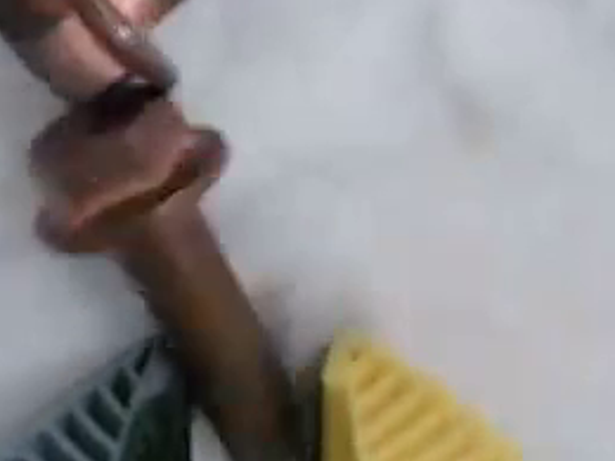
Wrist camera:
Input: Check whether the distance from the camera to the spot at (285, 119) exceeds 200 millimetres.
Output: no
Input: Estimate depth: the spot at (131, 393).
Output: 118 millimetres
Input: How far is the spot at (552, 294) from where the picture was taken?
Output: 131 millimetres
